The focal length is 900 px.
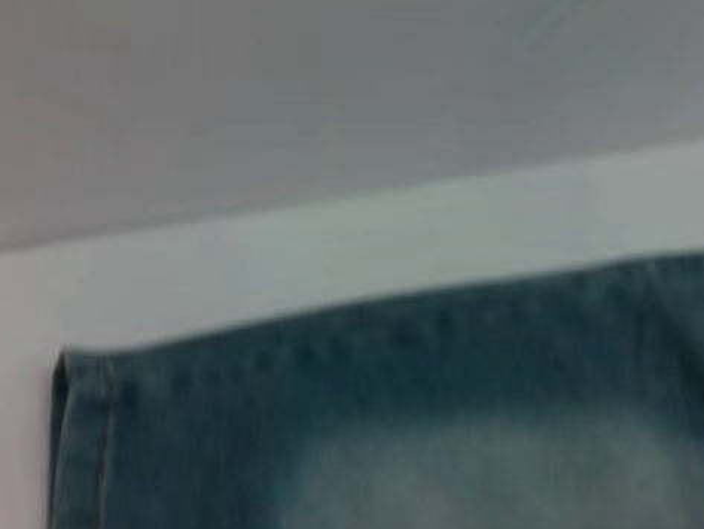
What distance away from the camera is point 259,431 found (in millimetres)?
362

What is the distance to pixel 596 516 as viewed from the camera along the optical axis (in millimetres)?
345

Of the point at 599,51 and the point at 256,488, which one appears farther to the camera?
the point at 599,51

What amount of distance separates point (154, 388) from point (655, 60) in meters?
0.305

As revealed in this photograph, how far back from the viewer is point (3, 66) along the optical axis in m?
0.366

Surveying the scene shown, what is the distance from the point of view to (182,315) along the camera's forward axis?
0.405 metres

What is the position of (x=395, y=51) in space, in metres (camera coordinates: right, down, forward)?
(0.020, -0.099, 0.422)

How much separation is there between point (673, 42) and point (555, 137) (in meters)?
0.074

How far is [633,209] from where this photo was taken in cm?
48.2

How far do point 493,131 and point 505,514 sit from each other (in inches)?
8.26

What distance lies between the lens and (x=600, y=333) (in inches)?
16.28

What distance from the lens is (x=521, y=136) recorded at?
0.484 metres

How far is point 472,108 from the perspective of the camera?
46.0cm

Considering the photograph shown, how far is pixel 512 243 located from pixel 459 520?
0.530 ft

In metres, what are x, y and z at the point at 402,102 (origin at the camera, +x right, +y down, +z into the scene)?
(0.025, -0.079, 0.443)

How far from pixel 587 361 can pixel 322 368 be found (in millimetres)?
115

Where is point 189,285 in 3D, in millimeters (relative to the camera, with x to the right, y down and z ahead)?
(-76, 10, 420)

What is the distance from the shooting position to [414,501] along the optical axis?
13.55 inches

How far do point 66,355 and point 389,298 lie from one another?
0.472ft
